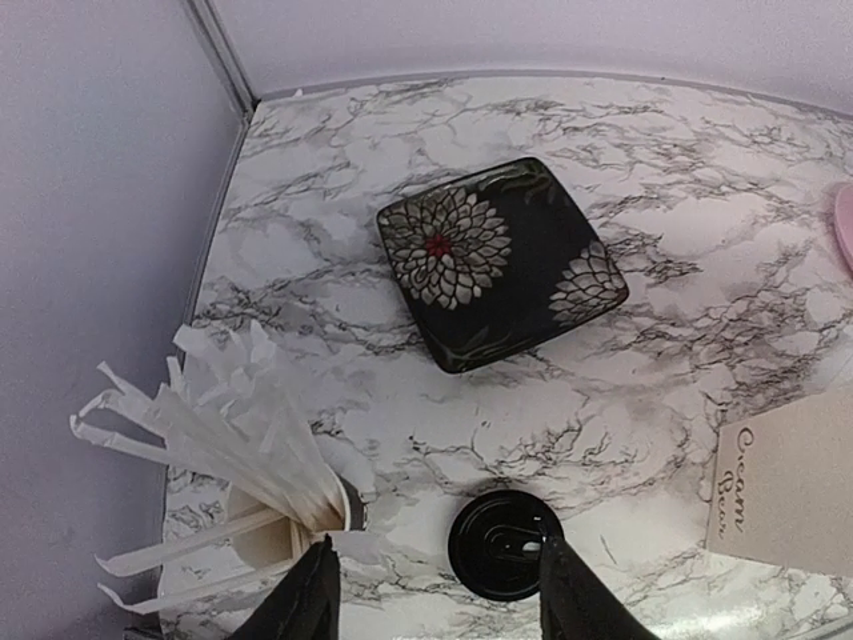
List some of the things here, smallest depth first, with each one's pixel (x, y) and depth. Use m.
- beige cardboard box: [783, 491], 0.225 m
- white paper cup: [284, 539], 0.282 m
- black round lid: [496, 539], 0.331 m
- black floral square plate: [497, 263], 0.427 m

